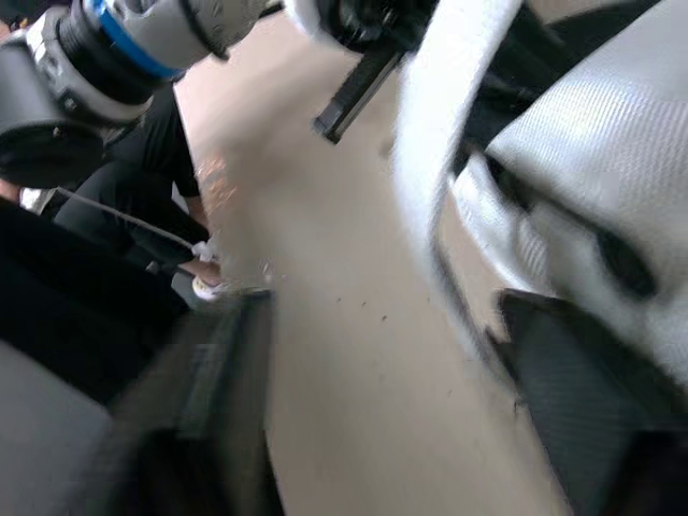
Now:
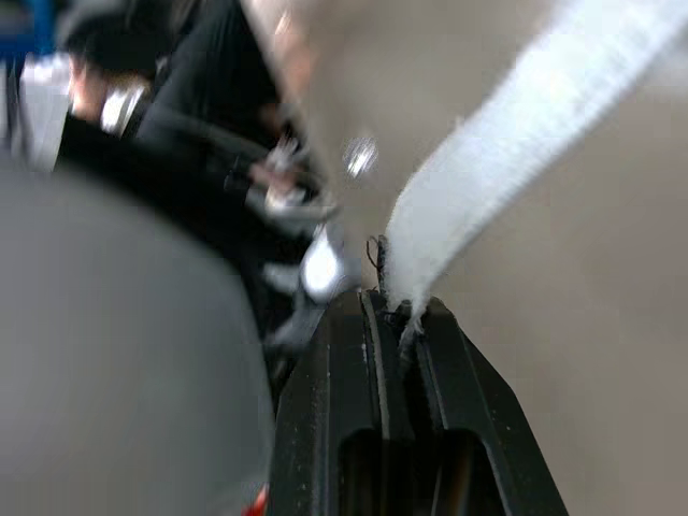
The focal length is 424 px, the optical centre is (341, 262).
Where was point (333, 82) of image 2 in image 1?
[255, 217]
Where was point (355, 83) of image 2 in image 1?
[275, 223]
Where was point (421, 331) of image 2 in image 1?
on the gripper
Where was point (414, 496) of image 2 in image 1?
on the gripper
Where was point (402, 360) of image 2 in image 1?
on the gripper
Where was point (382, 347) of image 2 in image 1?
on the gripper
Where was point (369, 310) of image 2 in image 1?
on the gripper
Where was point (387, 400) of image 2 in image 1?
on the gripper
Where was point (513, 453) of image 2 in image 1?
on the gripper
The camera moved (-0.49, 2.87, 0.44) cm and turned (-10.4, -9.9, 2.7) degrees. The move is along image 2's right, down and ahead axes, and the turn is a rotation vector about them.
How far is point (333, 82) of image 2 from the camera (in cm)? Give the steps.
In image 1: (255, 217)
Lens distortion: small
Corrected for the turn = (255, 217) rotated by (10.4, 9.9, -2.7) degrees = (324, 141)
Shift in y = 141 - 82 = 59 px
Pixels from centre = 141 - 262 = -121 px
Depth = (focal length * move down - pixels from centre * move ahead) / shift = (424 * 2.87 - (-121) * 0.44) / 59 = (1216.88 - (-53.24)) / 59 = 1270.12 / 59 = 21.5 cm
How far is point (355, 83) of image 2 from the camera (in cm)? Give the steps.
In image 1: (275, 223)
Lens distortion: small
Corrected for the turn = (275, 223) rotated by (10.4, 9.9, -2.7) degrees = (344, 146)
Shift in y = 146 - 83 = 63 px
Pixels from centre = 146 - 262 = -116 px
Depth = (focal length * move down - pixels from centre * move ahead) / shift = (424 * 2.87 - (-116) * 0.44) / 63 = (1216.88 - (-51.04)) / 63 = 1267.92 / 63 = 20.1 cm
